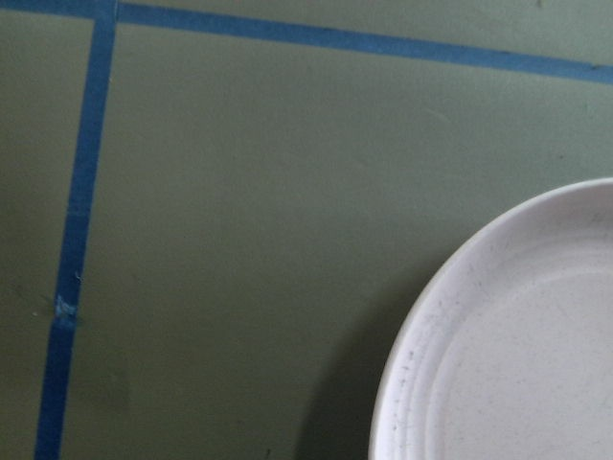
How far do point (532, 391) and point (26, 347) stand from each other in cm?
21.6

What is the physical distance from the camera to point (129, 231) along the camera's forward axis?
0.19 m

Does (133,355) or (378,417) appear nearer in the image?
(378,417)

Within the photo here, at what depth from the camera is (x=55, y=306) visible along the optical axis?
18.7 cm

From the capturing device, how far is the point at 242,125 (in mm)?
203

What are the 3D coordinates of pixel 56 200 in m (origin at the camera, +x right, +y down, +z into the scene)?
(-0.108, -0.014, 0.191)

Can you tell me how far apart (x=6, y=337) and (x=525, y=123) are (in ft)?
0.83

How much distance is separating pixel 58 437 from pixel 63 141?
125mm

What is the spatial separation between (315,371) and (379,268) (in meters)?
0.05

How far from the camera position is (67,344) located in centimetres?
18.6

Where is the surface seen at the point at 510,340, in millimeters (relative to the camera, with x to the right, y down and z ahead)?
(89, 47, 195)

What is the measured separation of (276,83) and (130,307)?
11.9 centimetres

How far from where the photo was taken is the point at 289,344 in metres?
0.20

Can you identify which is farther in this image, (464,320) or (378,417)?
(464,320)

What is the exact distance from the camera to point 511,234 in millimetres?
184

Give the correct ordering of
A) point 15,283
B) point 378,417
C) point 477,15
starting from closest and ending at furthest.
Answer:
point 378,417
point 15,283
point 477,15

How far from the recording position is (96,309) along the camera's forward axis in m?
0.19

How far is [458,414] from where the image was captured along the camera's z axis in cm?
18.9

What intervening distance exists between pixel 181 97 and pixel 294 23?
64 millimetres

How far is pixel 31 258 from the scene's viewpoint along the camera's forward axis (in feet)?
0.62

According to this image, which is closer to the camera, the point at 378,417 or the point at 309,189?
the point at 378,417

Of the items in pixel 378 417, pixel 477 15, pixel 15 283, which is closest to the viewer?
pixel 378 417

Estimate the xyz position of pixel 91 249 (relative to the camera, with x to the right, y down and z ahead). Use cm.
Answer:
(-9.2, 0.7, 19.1)
